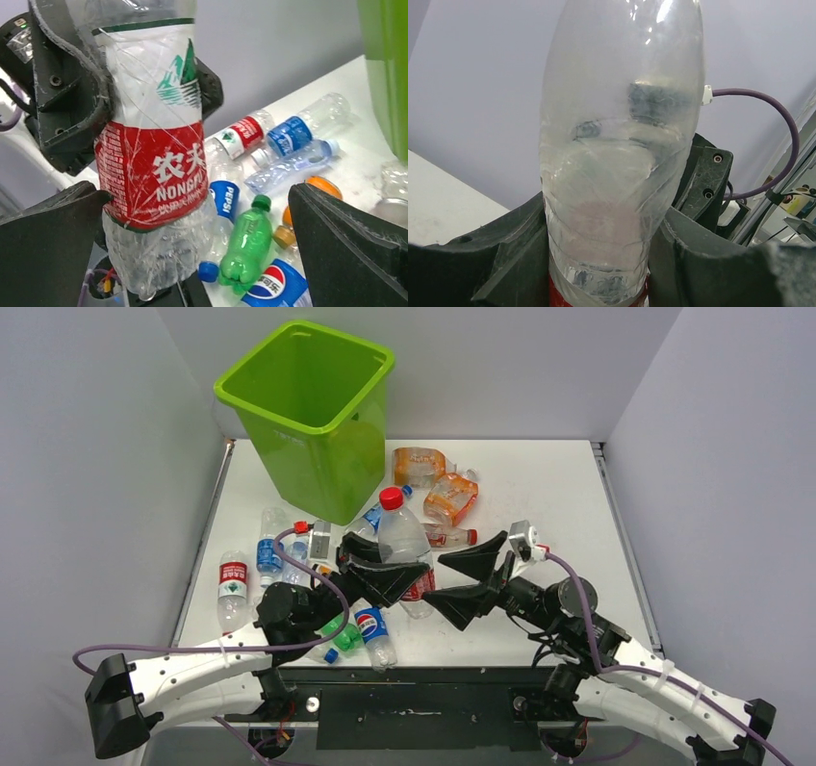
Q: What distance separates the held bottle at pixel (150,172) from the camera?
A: approx. 13.4 centimetres
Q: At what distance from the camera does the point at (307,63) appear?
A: approx. 86.8 centimetres
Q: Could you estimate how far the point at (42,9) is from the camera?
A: approx. 17.6 centimetres
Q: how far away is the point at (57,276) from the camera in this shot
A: approx. 10.6 centimetres
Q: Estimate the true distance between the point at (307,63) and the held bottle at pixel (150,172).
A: approx. 82.5 centimetres
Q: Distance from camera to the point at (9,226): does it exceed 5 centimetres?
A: yes
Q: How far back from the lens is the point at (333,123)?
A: approx. 66.6 centimetres
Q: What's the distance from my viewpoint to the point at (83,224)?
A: approx. 12.8 centimetres
